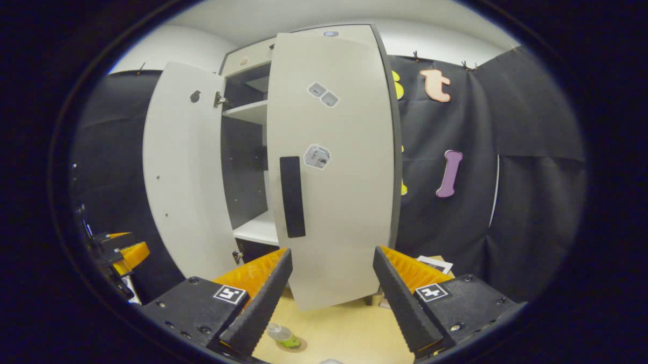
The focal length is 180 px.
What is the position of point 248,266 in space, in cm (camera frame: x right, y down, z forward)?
(-5.7, 7.2, 10.6)

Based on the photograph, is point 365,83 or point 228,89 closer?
point 365,83

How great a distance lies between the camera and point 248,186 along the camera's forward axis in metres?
0.564

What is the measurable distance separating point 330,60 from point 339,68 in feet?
0.097

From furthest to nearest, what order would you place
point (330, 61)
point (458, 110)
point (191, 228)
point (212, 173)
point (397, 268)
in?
point (458, 110)
point (212, 173)
point (191, 228)
point (330, 61)
point (397, 268)

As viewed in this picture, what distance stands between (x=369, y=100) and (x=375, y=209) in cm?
25.2

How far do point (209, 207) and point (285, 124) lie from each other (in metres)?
0.325

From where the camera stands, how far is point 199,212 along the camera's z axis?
1.125 feet

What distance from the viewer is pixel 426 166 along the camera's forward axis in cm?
81.3

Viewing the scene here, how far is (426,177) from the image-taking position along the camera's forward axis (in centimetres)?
82.0

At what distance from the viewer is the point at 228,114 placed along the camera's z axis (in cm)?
42.3

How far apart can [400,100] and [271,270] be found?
1.037m

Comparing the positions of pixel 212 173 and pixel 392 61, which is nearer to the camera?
pixel 212 173

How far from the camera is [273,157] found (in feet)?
0.857

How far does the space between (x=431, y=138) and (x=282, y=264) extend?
97.1cm

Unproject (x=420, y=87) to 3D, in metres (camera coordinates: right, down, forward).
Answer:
(0.567, -0.637, 0.752)

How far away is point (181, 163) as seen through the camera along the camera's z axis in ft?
0.952

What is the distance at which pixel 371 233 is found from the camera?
0.342 metres

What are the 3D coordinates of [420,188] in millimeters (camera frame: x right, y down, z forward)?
(528, 41, 837)

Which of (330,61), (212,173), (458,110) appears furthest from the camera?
(458,110)

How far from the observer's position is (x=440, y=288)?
0.198ft

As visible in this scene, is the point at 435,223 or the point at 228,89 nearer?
the point at 228,89

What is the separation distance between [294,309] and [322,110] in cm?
72.5
